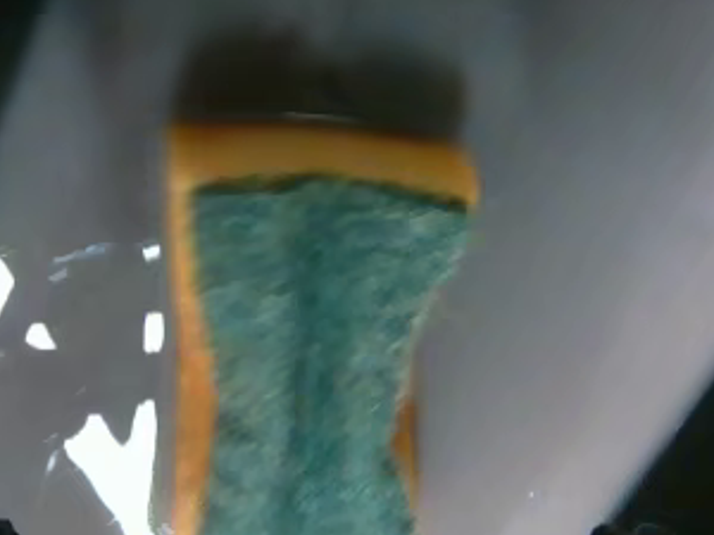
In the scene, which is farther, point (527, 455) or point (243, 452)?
point (527, 455)

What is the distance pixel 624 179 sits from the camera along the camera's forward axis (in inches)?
6.66

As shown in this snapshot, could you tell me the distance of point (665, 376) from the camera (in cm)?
19.1

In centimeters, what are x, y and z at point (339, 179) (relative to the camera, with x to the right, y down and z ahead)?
(-0.3, -1.4, 12.9)

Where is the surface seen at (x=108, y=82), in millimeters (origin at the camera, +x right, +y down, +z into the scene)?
(-46, -34, 140)

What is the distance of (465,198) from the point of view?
0.136 meters

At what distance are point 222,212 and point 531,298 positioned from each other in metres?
0.081

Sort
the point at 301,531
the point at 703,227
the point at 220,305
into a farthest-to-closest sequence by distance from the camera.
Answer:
1. the point at 703,227
2. the point at 301,531
3. the point at 220,305

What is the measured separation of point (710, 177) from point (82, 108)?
131 millimetres

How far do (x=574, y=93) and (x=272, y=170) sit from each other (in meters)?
0.068

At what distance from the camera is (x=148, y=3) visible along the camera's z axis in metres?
0.136

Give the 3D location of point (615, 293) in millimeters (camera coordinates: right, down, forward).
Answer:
(58, 6, 179)

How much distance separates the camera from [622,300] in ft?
0.592

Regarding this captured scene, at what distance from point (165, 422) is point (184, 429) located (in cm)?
2.4

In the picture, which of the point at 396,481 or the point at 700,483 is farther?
the point at 700,483

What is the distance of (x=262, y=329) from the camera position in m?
0.133

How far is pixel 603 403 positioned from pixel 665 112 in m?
0.069

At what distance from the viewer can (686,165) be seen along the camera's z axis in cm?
17.1

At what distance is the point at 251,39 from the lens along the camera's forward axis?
0.467 feet

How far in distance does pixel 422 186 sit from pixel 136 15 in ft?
0.195

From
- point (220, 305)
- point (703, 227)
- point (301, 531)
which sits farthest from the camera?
point (703, 227)

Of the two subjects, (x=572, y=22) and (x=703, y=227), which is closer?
(x=572, y=22)

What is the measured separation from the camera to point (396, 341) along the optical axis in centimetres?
14.2
